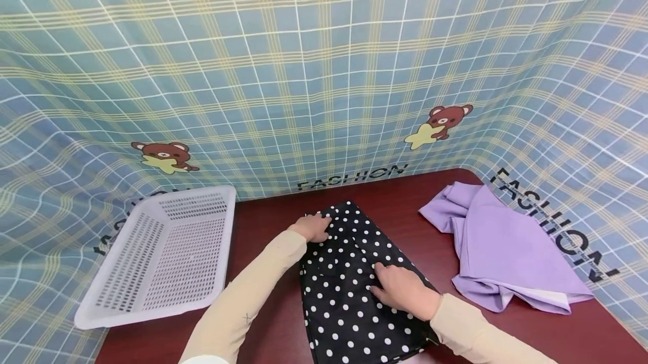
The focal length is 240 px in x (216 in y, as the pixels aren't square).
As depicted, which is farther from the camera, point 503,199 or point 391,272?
point 503,199

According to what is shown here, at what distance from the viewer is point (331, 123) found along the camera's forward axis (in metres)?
0.49

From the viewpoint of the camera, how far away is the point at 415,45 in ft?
1.26

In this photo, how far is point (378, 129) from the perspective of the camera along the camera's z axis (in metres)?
0.53

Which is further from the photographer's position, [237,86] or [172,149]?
[172,149]

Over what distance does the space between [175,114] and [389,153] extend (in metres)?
0.49

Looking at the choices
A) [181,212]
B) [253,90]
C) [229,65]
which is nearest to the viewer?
[229,65]

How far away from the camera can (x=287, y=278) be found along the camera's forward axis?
0.55 m

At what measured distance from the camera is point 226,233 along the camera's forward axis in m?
0.54

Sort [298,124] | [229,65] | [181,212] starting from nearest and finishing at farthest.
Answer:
[229,65]
[298,124]
[181,212]

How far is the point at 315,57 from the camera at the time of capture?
37.7 centimetres

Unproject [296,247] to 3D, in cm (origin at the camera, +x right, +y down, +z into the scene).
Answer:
(-4.7, 13.1, 43.1)

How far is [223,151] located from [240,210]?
29.0cm

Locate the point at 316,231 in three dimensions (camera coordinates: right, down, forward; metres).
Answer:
(-0.014, 0.116, 0.501)

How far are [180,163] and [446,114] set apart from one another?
625 millimetres

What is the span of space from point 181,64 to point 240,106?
10.6 cm

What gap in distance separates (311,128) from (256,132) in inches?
4.40

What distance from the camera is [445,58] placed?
0.41 metres

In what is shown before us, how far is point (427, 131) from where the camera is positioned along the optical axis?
1.898 feet

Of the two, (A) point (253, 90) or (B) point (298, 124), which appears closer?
(A) point (253, 90)

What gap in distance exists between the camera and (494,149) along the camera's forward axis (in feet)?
2.25

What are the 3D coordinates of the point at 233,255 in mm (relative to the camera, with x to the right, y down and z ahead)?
(-230, 211, 615)

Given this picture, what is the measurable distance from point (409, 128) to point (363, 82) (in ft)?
0.61
